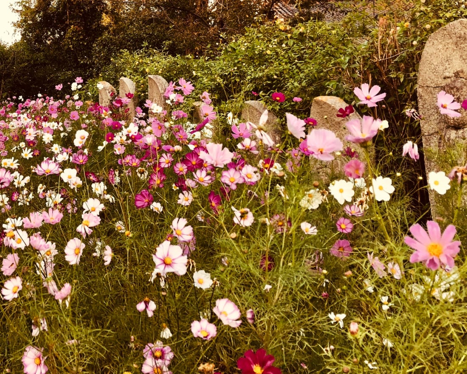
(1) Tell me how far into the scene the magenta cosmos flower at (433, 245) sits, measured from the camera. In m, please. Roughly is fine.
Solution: 0.69 meters
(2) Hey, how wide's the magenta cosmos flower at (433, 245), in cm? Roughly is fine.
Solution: 8 centimeters
